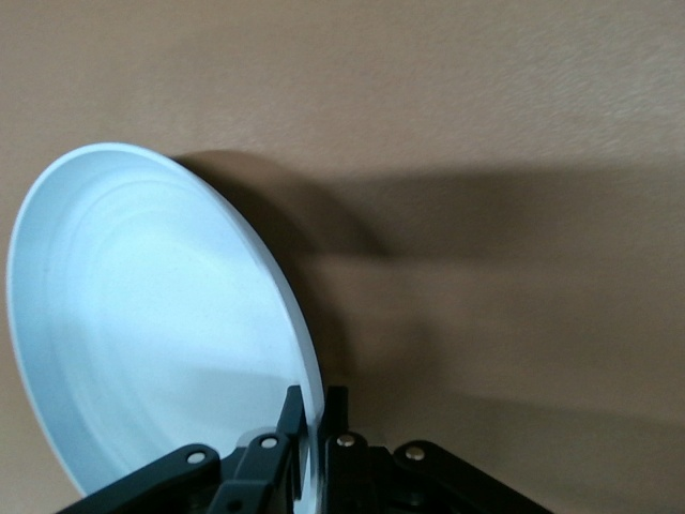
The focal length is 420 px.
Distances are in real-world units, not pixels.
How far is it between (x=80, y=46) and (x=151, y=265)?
0.109m

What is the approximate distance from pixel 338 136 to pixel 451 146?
40 mm

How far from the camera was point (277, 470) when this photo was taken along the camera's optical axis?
0.105 m

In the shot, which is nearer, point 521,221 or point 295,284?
point 521,221

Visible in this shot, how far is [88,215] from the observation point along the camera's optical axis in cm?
18.4

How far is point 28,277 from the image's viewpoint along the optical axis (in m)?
0.198

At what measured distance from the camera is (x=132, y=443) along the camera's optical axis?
0.676ft

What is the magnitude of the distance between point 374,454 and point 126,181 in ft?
0.465

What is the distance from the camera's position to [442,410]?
0.496 ft

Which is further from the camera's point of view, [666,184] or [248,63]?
[248,63]

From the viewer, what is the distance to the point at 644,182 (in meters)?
0.112

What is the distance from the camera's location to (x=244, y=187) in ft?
0.553

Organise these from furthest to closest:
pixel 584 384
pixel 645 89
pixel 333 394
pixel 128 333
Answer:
pixel 128 333
pixel 333 394
pixel 584 384
pixel 645 89

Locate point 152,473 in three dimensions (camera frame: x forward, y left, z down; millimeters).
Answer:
(103, 48, 54)

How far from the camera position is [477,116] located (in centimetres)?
12.6

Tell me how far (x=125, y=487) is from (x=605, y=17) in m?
0.170

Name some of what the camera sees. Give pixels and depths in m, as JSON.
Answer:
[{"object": "blue plate", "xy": [151, 322], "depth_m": 0.191}]

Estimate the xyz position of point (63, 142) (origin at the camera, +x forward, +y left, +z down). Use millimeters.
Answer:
(211, 145, -59)
